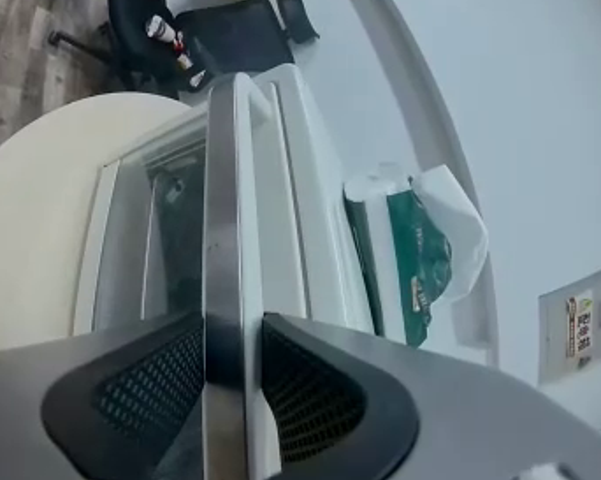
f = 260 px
> Given 200mm, is the metal door handle seen at (229, 220) nearer the camera than that? Yes or no?
yes
> Figure out whether the surface at (55, 189) or the surface at (403, 46) is nearer the camera.
surface at (55, 189)
> So how far away from us is the surface at (58, 145) in this picture? (Unit: mm)
207
> Now determine: the surface at (118, 236) or the surface at (245, 67), which is farther from the camera?
surface at (245, 67)
> Find the depth of the surface at (146, 210). (Unit: mm)
241
> Does the surface at (99, 234) fall at a range of less than 96mm from the camera? Yes or no?
no
